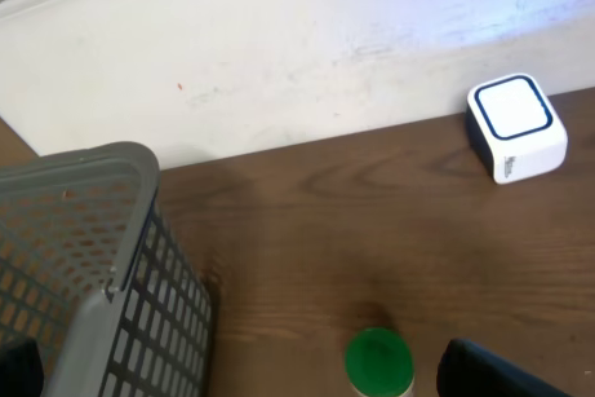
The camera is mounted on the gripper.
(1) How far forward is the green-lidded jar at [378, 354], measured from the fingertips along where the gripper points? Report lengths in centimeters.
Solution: 24.1 centimeters
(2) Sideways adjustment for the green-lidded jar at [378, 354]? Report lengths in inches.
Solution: right by 5.6 inches
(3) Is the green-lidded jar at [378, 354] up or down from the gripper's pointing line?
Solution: down
